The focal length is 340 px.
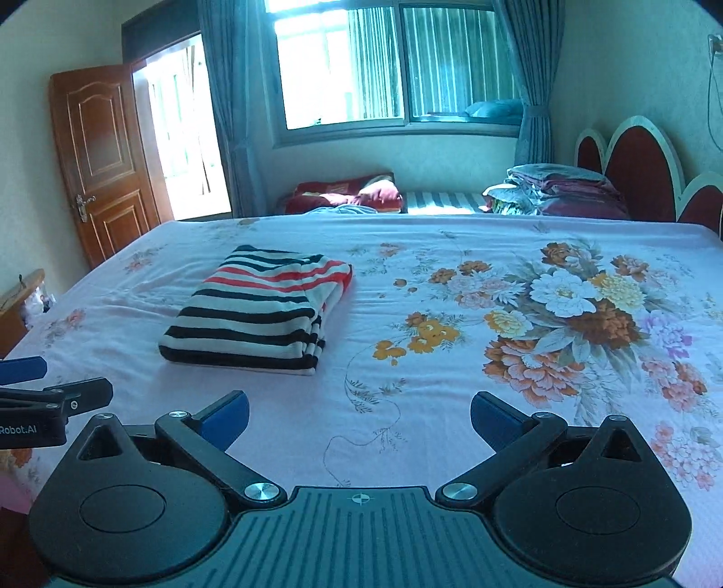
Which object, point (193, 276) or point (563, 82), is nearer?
point (193, 276)

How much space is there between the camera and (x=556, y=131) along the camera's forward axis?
1634 millimetres

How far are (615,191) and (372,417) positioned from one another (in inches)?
56.01

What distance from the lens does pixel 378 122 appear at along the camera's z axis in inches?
74.17

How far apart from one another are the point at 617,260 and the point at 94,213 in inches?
105.05

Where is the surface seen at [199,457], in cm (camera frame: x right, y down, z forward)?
(-3.6, 3.2, 6.5)

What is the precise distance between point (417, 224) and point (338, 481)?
60.7 centimetres

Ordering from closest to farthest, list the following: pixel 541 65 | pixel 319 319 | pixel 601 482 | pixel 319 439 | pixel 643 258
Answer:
1. pixel 601 482
2. pixel 319 439
3. pixel 319 319
4. pixel 643 258
5. pixel 541 65

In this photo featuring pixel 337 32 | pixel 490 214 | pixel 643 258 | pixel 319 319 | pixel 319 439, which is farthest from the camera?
pixel 337 32

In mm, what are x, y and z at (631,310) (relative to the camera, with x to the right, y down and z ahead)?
(427, -3, 407)

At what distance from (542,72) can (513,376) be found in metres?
2.062

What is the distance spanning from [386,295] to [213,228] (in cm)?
58.5

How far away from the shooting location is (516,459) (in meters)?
0.065

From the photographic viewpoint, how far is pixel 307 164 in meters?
2.015

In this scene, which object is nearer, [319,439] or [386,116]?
[319,439]

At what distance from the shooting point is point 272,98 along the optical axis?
72.19 inches

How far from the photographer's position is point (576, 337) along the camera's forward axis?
1.254ft

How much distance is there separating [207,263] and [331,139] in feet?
5.297

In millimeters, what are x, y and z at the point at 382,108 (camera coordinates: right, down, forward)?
(135, -1323, 1910)

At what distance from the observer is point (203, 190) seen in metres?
3.568

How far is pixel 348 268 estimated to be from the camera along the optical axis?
539 millimetres

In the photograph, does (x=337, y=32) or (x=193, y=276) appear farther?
(x=337, y=32)

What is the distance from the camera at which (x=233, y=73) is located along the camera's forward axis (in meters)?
1.571
